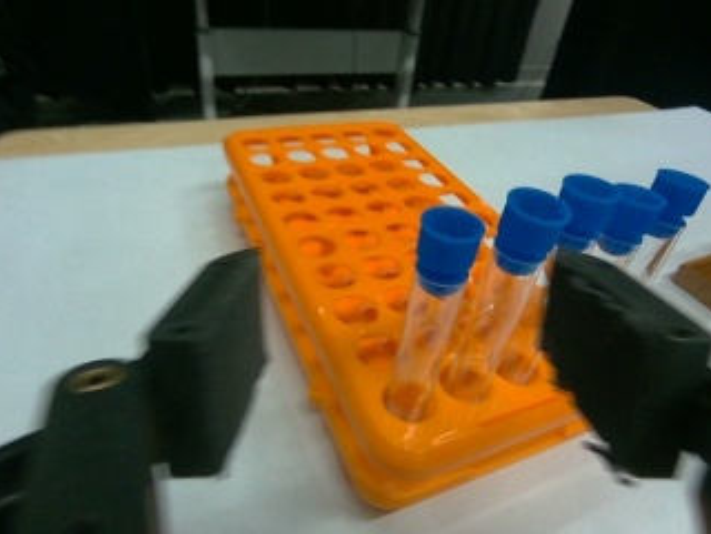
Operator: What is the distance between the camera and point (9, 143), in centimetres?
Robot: Around 40.4 centimetres.
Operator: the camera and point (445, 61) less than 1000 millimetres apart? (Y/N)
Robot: N.
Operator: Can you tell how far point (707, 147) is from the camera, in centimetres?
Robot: Around 52.2 centimetres.
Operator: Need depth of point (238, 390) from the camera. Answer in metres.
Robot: Around 0.083 metres.
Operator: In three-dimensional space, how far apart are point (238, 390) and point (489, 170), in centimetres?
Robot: Around 37.7 centimetres.
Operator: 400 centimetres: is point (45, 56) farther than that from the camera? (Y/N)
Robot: N.
